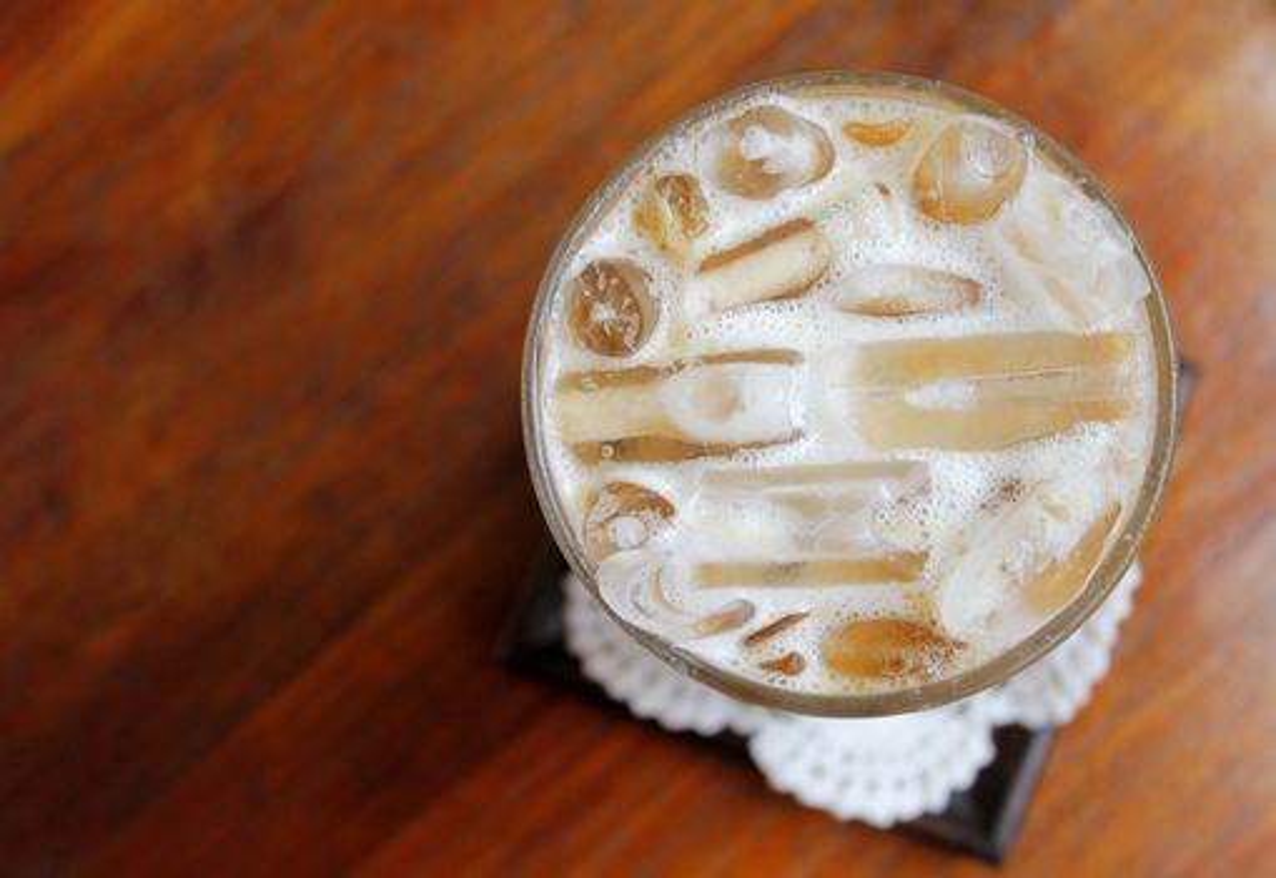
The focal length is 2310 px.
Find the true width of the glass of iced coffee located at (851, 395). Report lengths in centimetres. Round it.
roughly 9cm
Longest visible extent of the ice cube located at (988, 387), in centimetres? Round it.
roughly 4cm
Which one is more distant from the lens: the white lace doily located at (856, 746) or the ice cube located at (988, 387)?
the white lace doily
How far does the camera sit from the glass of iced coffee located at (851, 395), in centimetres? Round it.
roughly 31cm
